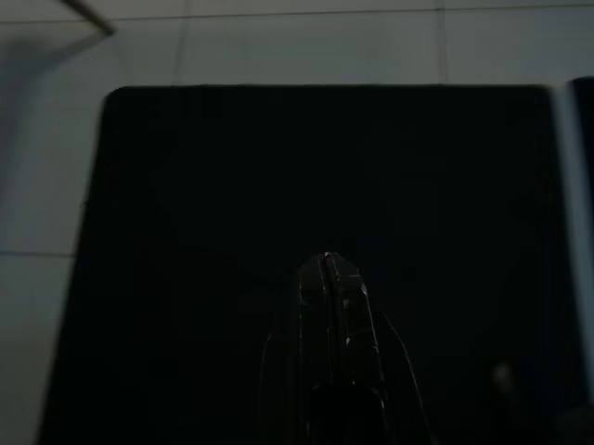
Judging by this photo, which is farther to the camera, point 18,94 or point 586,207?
point 18,94

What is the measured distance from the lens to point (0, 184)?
2.622 ft

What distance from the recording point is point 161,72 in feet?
2.653

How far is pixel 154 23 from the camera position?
847 mm

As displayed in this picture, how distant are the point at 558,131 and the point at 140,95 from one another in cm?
81.7

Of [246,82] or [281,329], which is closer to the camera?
[281,329]

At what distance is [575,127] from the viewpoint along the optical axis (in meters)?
0.649

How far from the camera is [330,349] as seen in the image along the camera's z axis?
0.230 ft

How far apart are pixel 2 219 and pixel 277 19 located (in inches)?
29.00

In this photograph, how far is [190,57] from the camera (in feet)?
2.660

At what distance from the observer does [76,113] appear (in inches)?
31.92

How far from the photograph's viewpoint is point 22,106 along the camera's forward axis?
830 millimetres

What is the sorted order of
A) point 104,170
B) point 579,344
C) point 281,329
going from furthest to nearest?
point 104,170, point 579,344, point 281,329

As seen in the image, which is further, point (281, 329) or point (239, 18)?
point (239, 18)

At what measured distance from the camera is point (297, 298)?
79 millimetres

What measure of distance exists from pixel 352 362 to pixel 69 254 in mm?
813

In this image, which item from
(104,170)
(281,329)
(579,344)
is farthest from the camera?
(104,170)

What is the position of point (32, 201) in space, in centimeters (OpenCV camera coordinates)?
(-56.3, -4.6, 78.2)

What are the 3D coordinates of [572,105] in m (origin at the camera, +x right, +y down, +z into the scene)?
(0.500, -0.215, 0.667)

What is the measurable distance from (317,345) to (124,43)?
3.178ft

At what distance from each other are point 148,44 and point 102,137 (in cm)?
24.3

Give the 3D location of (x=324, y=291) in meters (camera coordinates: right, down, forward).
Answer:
(0.006, 0.015, 0.082)

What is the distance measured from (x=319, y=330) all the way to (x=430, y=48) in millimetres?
825
